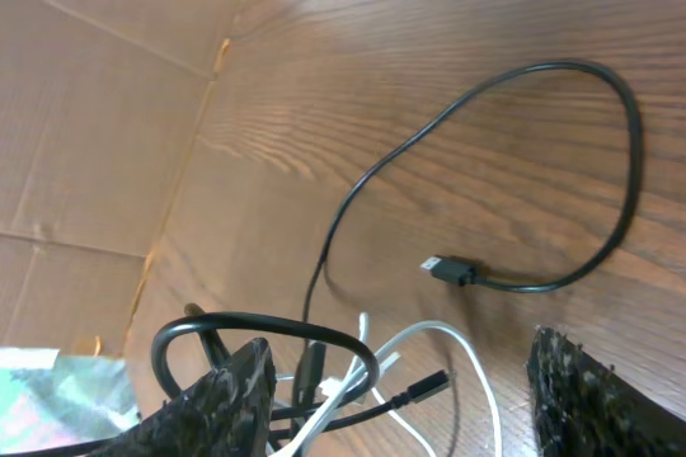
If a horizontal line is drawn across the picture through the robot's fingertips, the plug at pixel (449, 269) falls above it.
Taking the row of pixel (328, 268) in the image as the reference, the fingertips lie below it.
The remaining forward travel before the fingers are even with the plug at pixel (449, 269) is 15cm.
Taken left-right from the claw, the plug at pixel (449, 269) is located 4cm right.
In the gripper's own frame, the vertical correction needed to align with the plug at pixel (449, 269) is 6cm down.
